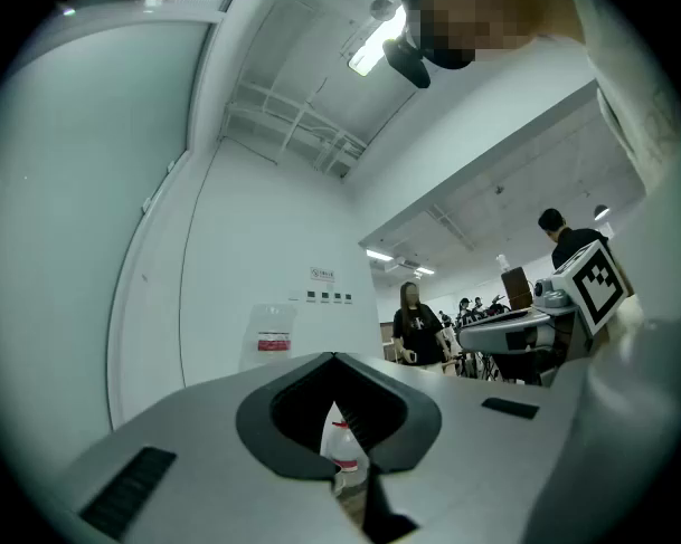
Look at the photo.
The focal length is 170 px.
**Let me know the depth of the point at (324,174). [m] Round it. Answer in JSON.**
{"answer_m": 2.3}

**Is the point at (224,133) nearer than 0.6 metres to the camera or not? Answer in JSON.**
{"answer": false}

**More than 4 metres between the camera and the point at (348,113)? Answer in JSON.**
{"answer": false}

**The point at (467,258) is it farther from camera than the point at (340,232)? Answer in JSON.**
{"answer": true}

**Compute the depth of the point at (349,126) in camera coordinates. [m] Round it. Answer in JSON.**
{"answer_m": 2.0}

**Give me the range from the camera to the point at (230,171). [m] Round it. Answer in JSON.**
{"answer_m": 1.3}

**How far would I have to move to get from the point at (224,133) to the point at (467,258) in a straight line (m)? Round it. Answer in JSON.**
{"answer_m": 7.7}

